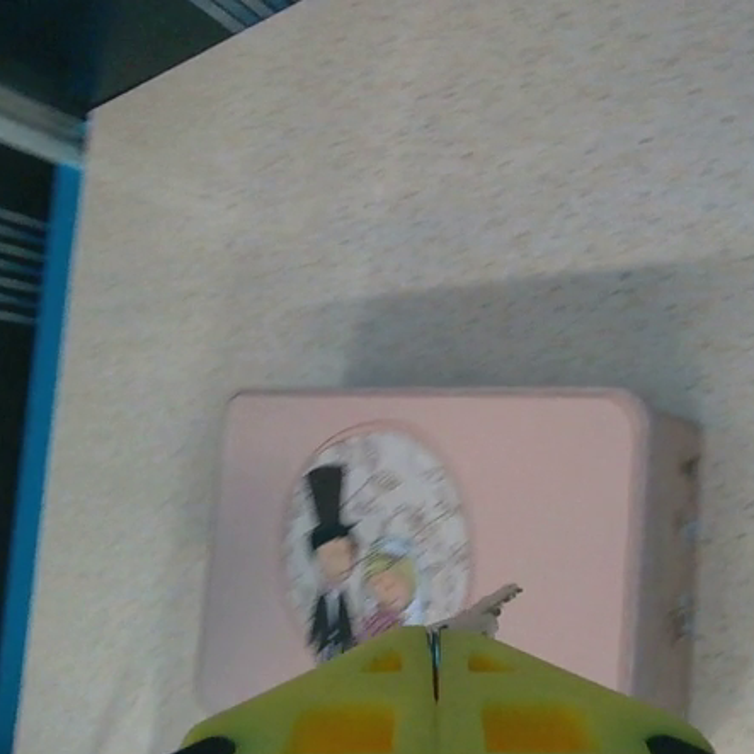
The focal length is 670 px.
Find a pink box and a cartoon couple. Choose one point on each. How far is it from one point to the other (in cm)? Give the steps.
Pink box: at (378, 509), depth ≈ 30.4 cm
Cartoon couple: at (388, 577), depth ≈ 29.6 cm
Offset across the image ≈ 3.0 cm
Depth offset = 30.4 - 29.6 = 0.8 cm
Distance = √(offset across the image² + depth offset²) = √(3.0² + 0.8²) = 3.1 cm
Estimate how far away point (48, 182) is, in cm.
76.6
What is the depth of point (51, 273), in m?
0.761
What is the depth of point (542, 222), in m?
0.368
